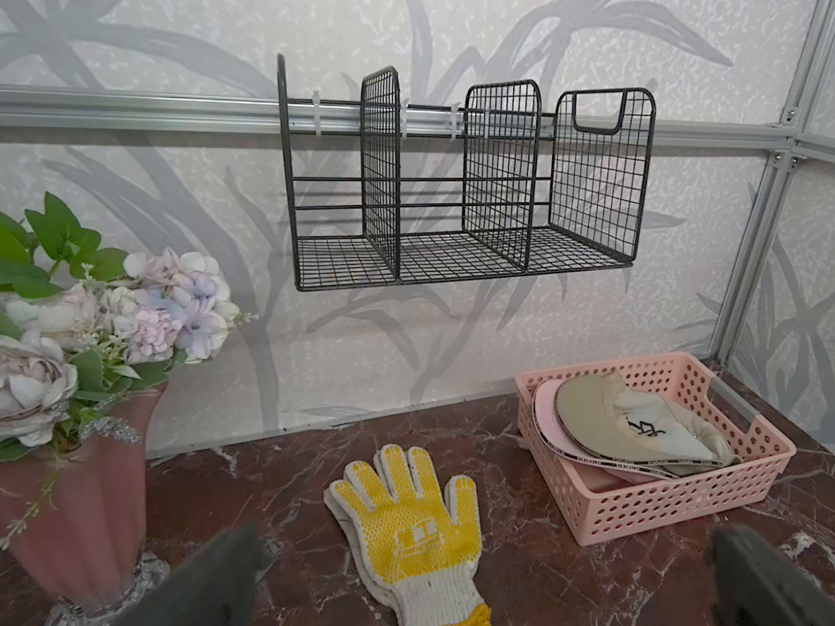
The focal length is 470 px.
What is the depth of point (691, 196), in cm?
78.3
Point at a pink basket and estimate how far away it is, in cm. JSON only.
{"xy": [609, 507], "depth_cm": 50.0}
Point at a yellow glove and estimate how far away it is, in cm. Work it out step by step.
Position in the image: (417, 534)
Edge pixels: (366, 569), (479, 521)
Size in the image = √((479 - 366)² + (569 - 521)²) = 123 px
Physical size ≈ 12.5 cm
Depth = focal length · physical size / size in the image = 470 · 12.5 / 123 = 47.8 cm
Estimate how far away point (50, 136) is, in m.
0.457
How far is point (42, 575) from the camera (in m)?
0.352
